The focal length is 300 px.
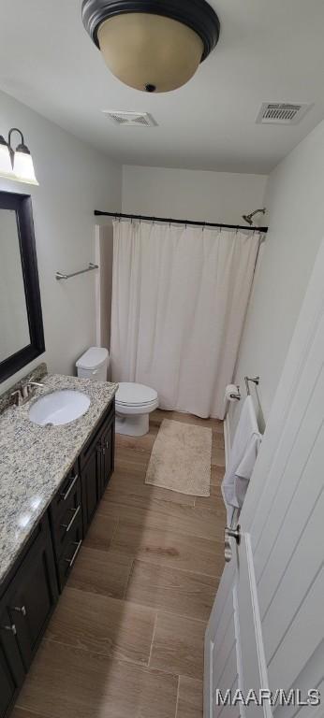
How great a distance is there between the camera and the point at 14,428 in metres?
1.45

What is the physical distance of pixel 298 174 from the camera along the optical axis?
1.50 m

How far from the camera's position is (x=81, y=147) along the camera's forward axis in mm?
1969

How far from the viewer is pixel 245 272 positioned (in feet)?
7.90

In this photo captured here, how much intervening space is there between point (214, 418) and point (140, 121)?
2.45 metres

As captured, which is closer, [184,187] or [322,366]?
[322,366]

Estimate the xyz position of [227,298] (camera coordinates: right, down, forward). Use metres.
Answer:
(0.55, -0.51, 2.52)

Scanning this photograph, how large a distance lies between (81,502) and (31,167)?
5.35 ft

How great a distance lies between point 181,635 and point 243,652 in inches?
35.7

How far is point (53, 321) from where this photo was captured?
197 centimetres

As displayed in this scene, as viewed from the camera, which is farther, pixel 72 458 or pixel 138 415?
pixel 138 415

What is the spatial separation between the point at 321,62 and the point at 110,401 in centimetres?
161

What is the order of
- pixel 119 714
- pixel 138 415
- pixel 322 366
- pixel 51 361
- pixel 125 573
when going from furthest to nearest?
pixel 138 415 → pixel 51 361 → pixel 125 573 → pixel 119 714 → pixel 322 366

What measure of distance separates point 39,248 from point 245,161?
1551 mm

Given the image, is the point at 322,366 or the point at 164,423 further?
the point at 164,423

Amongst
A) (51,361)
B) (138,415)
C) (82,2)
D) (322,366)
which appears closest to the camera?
(322,366)

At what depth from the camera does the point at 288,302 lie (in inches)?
53.1

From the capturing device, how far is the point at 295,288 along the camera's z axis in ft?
4.22

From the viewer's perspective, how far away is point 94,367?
7.64 feet

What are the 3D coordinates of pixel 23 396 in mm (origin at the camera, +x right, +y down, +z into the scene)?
(-775, 213, 1665)

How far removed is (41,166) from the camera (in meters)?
1.61

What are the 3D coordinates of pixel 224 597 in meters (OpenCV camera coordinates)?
(0.23, 0.89, 1.10)

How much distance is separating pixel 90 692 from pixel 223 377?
2183 millimetres
